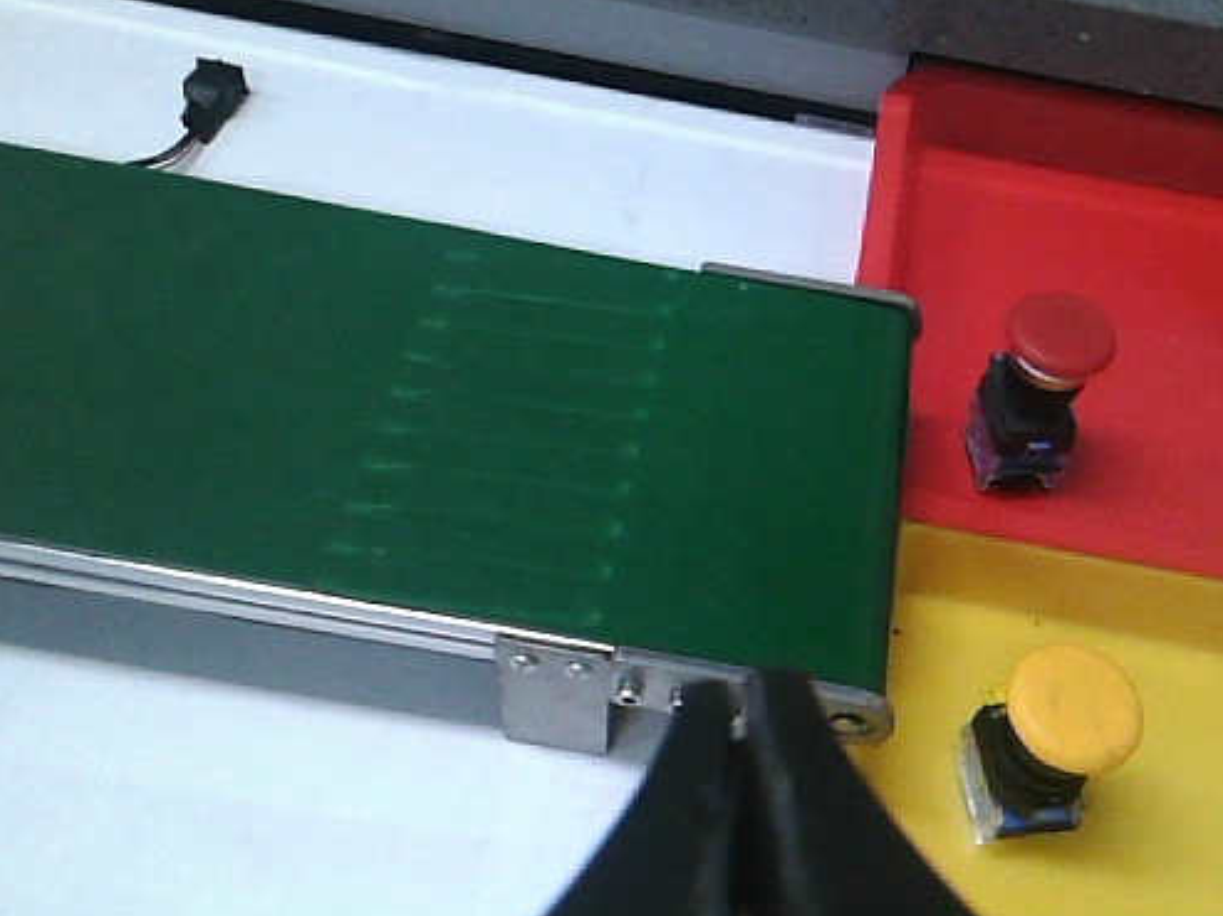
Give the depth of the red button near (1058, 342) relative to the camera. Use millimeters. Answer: 410 millimeters
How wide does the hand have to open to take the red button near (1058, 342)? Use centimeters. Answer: 3.7 centimeters
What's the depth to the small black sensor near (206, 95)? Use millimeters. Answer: 541 millimeters
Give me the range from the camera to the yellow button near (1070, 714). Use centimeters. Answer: 33.5 centimeters
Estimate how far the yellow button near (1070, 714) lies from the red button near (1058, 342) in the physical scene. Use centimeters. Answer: 13.2 centimeters
